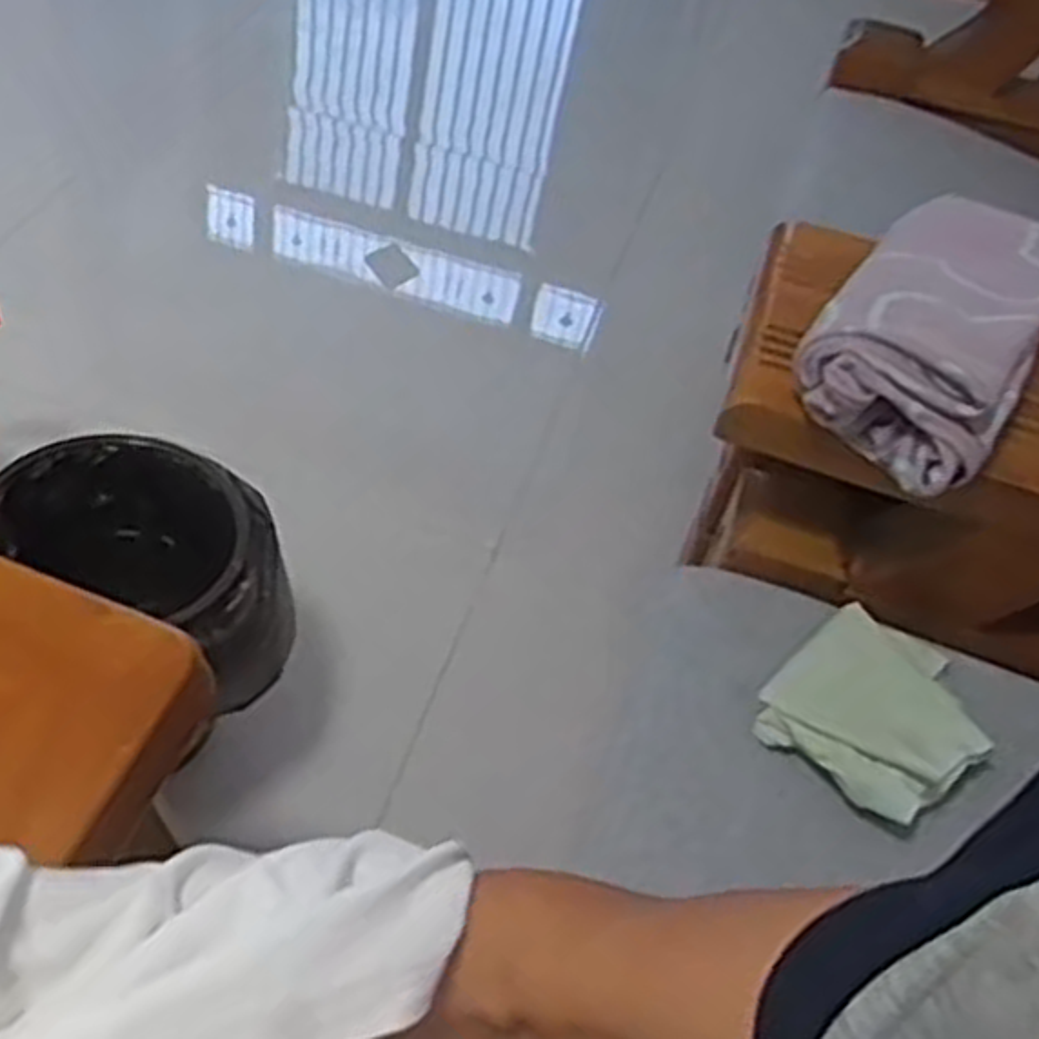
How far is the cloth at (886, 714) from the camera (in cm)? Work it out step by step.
Opposite edges: (791, 655), (965, 773)
Real span ~ 12.5 cm
Span in pixels = sqrt((965 - 791)**2 + (773 - 655)**2) = 210 px
Focal length ~ 1260 px
Distance from the camera = focal length * real span / span in pixels = 1260 * 12.5 / 210 = 75.0 cm
